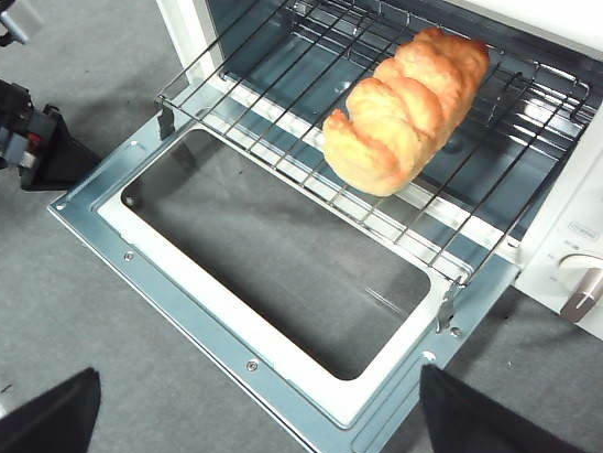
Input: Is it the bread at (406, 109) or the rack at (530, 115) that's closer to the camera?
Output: The bread is closest.
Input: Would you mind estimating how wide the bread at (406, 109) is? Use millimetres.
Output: I'd put it at 53 mm.
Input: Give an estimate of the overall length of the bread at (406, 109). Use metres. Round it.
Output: Around 0.10 m, longest side.
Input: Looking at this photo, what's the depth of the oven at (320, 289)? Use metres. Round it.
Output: Close to 0.36 m.
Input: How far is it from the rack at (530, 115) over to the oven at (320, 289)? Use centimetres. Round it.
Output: Around 19 cm.
